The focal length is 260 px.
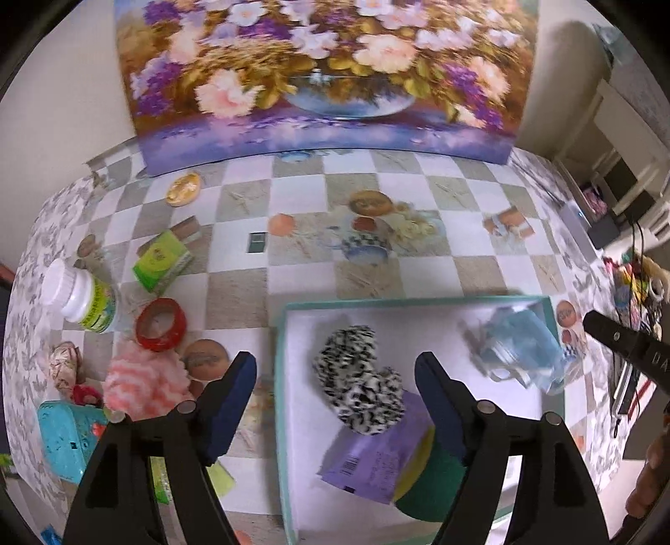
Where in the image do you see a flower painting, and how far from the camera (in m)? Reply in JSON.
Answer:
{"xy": [327, 76], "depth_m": 0.233}

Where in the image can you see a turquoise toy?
(67, 436)

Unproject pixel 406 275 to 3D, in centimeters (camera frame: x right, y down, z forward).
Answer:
(7.3, -1.3, 25.2)

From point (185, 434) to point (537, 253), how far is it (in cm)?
40.1

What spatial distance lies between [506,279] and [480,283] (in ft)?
0.137

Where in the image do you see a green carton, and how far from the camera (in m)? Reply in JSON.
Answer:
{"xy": [161, 262], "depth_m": 0.223}

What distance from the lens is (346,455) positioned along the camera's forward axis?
0.180m

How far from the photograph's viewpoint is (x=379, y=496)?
160 mm

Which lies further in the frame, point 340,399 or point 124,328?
point 124,328

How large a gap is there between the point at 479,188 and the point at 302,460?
0.391 metres

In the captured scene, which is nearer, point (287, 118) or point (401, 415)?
point (401, 415)

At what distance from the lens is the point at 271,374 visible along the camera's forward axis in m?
0.213

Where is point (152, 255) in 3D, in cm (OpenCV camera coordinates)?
(-19.5, -3.5, 22.6)

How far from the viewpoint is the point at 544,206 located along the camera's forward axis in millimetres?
310

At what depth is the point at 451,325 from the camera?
0.759 feet

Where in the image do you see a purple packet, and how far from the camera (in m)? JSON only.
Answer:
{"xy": [377, 465], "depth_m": 0.169}

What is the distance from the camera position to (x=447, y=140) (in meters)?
0.307

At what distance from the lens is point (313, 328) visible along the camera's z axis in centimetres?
22.5

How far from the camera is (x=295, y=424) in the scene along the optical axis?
0.638 ft

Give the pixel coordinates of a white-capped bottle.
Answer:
(80, 300)

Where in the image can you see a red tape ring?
[161, 325]
